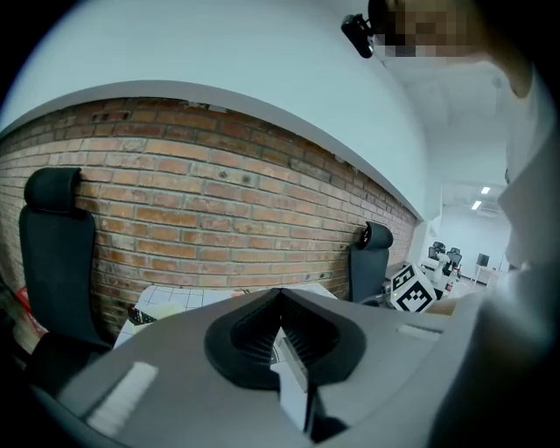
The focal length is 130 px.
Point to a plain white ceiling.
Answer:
(219,43)

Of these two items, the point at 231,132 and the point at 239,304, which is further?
the point at 231,132

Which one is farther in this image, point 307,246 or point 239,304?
point 307,246

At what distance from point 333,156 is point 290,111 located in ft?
1.18

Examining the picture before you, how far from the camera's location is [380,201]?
2.850ft

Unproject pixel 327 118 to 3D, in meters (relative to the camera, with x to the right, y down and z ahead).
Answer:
(0.180, -0.393, 0.400)

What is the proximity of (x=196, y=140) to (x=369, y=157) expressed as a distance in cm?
74.7

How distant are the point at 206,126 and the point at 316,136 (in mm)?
404

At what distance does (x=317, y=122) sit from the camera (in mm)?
386

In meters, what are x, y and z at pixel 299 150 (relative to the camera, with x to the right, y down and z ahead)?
(0.088, -0.319, 0.525)

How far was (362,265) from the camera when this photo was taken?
68.3cm

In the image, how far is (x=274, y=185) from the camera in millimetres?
509

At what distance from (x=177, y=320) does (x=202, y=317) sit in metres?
0.01

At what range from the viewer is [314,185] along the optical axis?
1.931 ft

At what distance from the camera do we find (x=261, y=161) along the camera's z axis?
470mm

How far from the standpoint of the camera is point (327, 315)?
0.06m

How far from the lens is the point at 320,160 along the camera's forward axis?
578 mm

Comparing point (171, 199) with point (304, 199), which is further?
point (304, 199)
